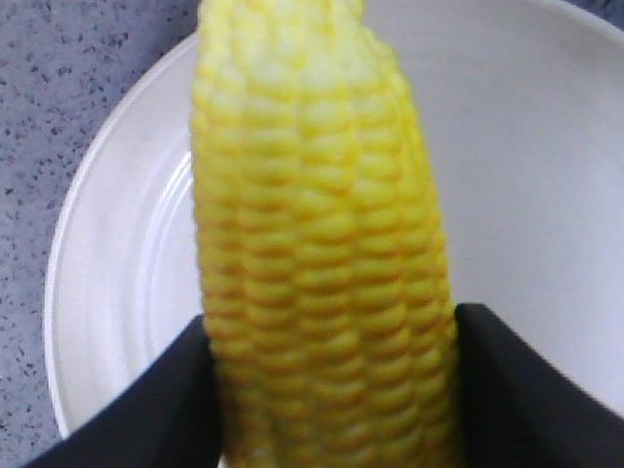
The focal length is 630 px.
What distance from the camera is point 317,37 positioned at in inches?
3.55

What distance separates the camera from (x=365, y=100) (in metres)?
0.09

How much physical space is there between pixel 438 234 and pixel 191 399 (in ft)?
0.15

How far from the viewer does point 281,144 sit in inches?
3.67

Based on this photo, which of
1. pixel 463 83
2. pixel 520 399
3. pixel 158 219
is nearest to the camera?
pixel 520 399

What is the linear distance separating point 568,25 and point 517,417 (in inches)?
3.65

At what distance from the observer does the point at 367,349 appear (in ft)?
0.33

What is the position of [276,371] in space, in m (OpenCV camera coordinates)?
(-0.005, 0.021, 0.099)

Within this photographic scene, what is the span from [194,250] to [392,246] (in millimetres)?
108

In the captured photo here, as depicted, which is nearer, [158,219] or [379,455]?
[379,455]

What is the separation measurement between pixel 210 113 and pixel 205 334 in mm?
36

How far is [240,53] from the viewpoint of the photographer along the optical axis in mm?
93

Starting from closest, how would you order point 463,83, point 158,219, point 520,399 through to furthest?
point 520,399
point 463,83
point 158,219

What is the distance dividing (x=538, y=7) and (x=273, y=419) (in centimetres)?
10.5

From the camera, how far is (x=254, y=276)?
3.85 inches

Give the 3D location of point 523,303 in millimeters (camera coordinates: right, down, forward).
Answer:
(55, 18, 165)

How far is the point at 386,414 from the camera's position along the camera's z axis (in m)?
0.10

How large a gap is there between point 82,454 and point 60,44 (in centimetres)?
15.7

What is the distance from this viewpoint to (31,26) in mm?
199

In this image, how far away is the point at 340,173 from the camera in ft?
0.31

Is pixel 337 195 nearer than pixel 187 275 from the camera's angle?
Yes

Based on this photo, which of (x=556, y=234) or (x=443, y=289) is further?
(x=556, y=234)

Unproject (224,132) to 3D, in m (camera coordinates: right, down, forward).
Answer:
(-0.013, -0.015, 0.095)
